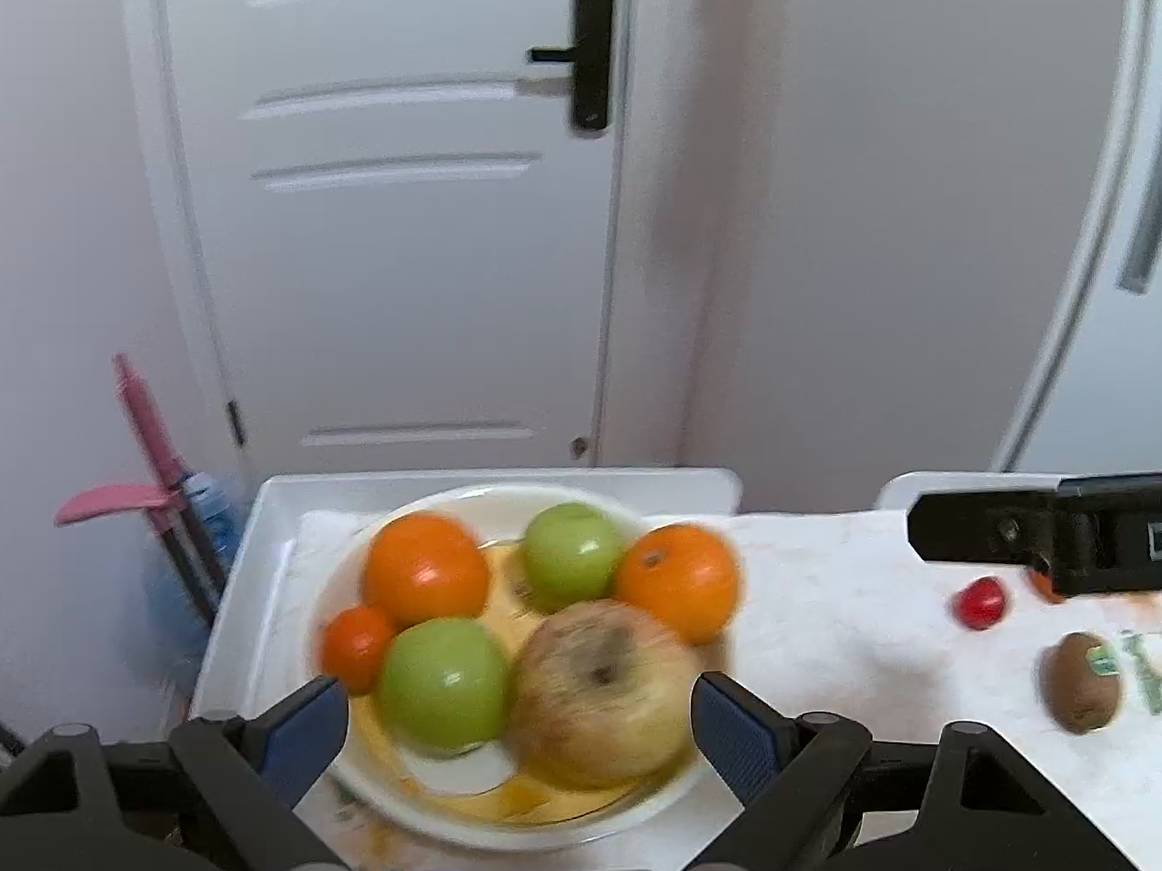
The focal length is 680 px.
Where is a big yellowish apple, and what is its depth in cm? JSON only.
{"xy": [603, 708], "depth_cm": 23.9}
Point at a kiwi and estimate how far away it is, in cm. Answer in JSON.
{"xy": [1081, 683], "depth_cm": 27.1}
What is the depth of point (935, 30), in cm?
42.3
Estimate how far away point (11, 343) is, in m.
0.652
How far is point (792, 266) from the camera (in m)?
0.851
